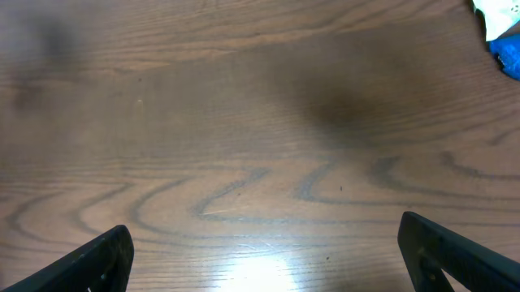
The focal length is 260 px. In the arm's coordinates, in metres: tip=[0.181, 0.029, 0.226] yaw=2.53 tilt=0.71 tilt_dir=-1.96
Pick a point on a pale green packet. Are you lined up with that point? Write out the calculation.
Pale green packet: pixel (508, 19)
Going straight down, the gripper lands at: (294, 223)
Offset right in the picture ≈ 0.245 m
Offset up in the picture ≈ 0.223 m
Picture right, in the arm's axes = (cos(yaw), sin(yaw)) = (cos(2.53), sin(2.53)) = (-0.819, 0.574)
Picture up, in the arm's axes = (-sin(yaw), cos(yaw)) = (-0.574, -0.819)
Move = offset right × picture right + offset up × picture up = 0.245 × (-0.819, 0.574) + 0.223 × (-0.574, -0.819) = (-0.329, -0.042) m
New position = tip + move = (0.181, 0.029) + (-0.329, -0.042) = (-0.148, -0.013) m
Length of the move = √((-0.329)² + (-0.042)²) = 0.332 m
Lined up (within 0.02 m)? 0.332 ≥ 0.02, so no
